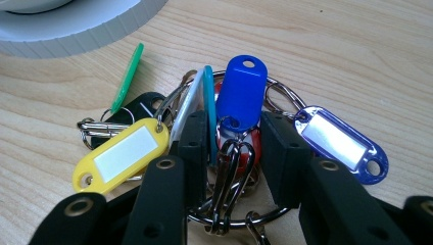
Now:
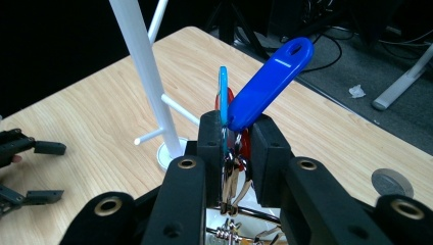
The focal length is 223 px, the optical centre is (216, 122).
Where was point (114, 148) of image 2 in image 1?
out of view
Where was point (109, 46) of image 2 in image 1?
out of view
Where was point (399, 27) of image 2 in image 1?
out of view
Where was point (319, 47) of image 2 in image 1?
out of view
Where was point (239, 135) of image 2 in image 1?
moved
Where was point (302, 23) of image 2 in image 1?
out of view
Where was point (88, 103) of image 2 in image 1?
out of view
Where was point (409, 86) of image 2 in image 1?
out of view
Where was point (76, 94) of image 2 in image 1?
out of view
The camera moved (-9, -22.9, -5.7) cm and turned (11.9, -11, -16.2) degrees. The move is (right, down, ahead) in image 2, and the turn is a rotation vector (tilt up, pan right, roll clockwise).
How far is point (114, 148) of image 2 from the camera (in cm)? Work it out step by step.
In image 1: out of view, so can't triangulate
Estimated depth ≈ 36.5 cm
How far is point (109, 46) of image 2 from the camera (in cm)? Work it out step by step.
In image 1: out of view, so can't triangulate
Estimated depth ≈ 117.2 cm
